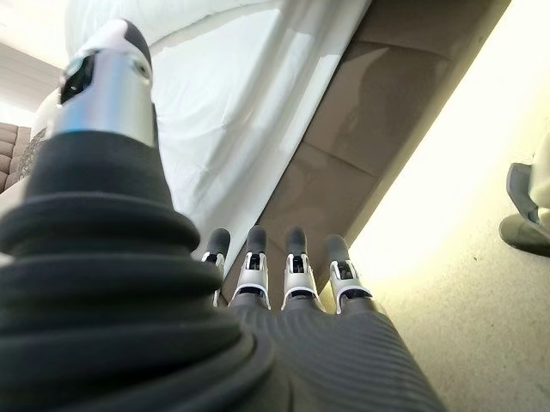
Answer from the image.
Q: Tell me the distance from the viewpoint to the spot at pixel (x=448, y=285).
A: Roughly 0.507 meters
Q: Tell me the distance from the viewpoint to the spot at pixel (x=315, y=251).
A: Roughly 0.502 meters
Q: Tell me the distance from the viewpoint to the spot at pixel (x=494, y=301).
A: Roughly 0.456 meters
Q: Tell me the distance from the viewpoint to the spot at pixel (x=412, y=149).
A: Roughly 0.437 meters
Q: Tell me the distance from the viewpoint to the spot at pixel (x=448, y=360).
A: Roughly 0.484 meters
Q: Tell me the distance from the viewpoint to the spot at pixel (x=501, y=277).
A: Roughly 0.455 meters
